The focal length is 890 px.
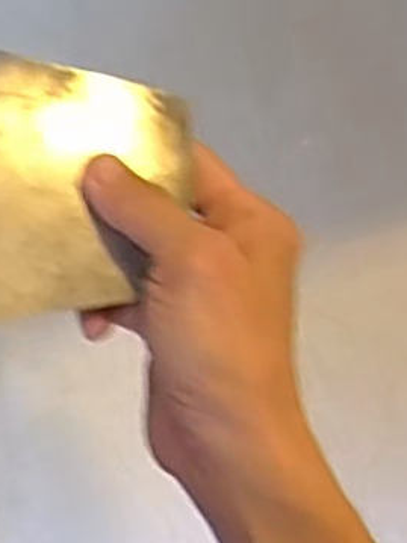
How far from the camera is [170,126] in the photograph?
0.339m

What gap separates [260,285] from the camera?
0.982 ft

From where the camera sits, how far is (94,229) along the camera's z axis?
322mm

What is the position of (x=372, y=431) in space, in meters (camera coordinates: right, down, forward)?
(0.306, 0.290, 1.676)

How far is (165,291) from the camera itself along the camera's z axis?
0.293 meters

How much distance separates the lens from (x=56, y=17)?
53.0cm

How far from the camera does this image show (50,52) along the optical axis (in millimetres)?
531

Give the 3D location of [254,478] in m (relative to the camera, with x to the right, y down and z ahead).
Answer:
(0.016, 0.066, 0.293)

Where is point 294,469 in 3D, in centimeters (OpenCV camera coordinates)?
(2.9, 6.4, 29.8)

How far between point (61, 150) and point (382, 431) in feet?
4.755

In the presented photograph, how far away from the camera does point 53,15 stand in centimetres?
52.8

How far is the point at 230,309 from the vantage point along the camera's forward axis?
0.287 metres

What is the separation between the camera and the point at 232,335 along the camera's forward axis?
288 mm
